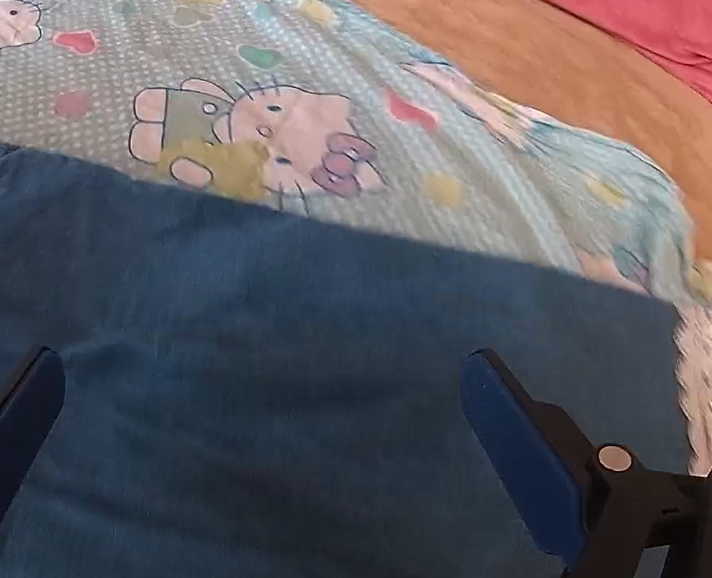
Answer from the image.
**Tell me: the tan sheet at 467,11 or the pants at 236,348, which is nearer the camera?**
the pants

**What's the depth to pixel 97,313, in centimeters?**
15.0 cm

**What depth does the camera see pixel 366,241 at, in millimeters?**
203 mm

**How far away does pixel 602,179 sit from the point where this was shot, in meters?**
0.286 m

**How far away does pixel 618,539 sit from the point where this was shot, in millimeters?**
57 mm

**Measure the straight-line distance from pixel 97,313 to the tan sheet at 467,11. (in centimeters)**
39.1 cm

